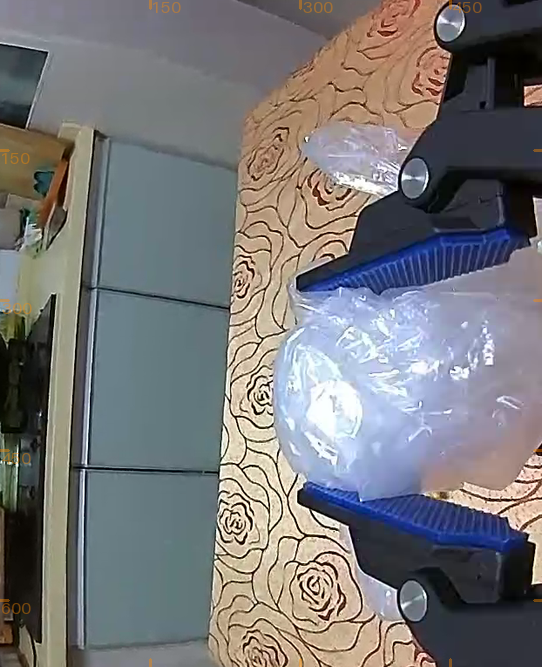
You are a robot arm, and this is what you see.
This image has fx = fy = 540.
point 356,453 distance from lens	10.2 centimeters
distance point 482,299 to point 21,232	158.5 centimeters
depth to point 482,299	10.7 centimeters
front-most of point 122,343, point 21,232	point 122,343
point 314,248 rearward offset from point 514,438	38.2 centimeters
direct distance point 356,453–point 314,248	40.1 centimeters
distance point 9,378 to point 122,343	34.0 centimeters
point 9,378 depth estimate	115.6 centimeters
